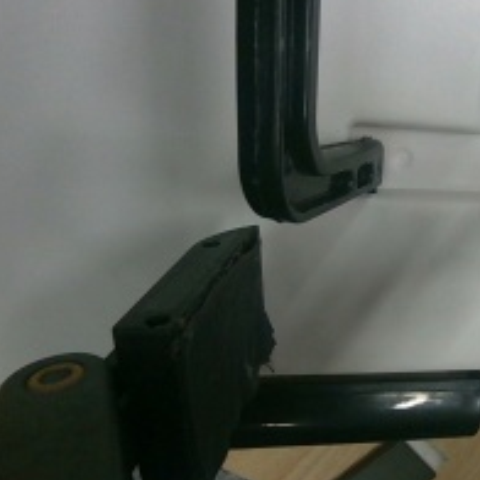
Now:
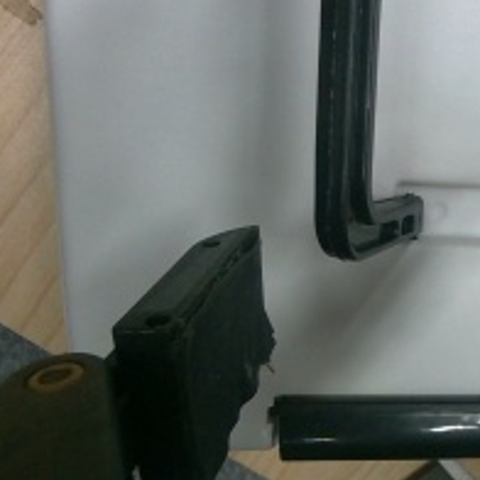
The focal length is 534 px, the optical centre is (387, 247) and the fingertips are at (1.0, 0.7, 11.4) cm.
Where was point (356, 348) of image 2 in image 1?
[309, 322]
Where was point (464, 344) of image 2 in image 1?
[432, 314]
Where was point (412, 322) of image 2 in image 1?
[373, 290]
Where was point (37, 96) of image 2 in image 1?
out of view
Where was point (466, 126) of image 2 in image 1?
[435, 54]
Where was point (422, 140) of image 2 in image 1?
[379, 70]
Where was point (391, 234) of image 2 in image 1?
[344, 187]
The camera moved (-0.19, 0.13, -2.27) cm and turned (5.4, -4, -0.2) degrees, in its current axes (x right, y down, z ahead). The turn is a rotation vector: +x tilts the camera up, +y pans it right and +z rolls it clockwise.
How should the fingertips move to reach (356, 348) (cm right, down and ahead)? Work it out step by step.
Match in image 1: (309, 322)
Lens distortion: small
With the camera's turn undone = (309, 322) rotated by (-5.4, 4, 0.2) degrees = (345, 373)
Disparity in y = 373 - 348 = 25 px
Pixels from centre = 373 - 247 = 126 px
Depth = (focal length × move down - pixels from centre × move ahead) / disparity = (534 × 0.13 - 126 × (-2.27)) / 25 = (69.42 - (-286.02)) / 25 = 355.44 / 25 = 14.2 cm
Right of the camera = (x - centre x) × depth / focal length = (356 - 387) × 14.2 / 534 = -0.8 cm
Down from the camera = (y - centre y) × depth / focal length = (348 - 247) × 14.2 / 534 = 2.7 cm
Offset = (right, down, depth) - fingertips = (-0.8, 2.7, 14.2) - (1.0, 0.7, 11.4) = (-1.8, 2.0, 2.8) cm
Would closing now pinch that exact spot? no
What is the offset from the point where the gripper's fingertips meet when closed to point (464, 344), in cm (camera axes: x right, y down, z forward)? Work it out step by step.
Match in image 1: (432, 314)
Lens distortion: small
With the camera's turn undone = (432, 314) rotated by (-5.4, 4, 0.2) degrees = (471, 367)
Disparity in y = 367 - 344 = 23 px
Pixels from centre = 367 - 247 = 120 px
Depth = (focal length × move down - pixels from centre × move ahead) / disparity = (534 × 0.13 - 120 × (-2.27)) / 23 = (69.42 - (-272.4)) / 23 = 341.82 / 23 = 14.9 cm
Right of the camera = (x - centre x) × depth / focal length = (464 - 387) × 14.9 / 534 = 2.1 cm
Down from the camera = (y - centre y) × depth / focal length = (344 - 247) × 14.9 / 534 = 2.7 cm
Offset = (right, down, depth) - fingertips = (2.1, 2.7, 14.9) - (1.0, 0.7, 11.4) = (1.1, 2.0, 3.5) cm
Would closing now pinch that exact spot? no
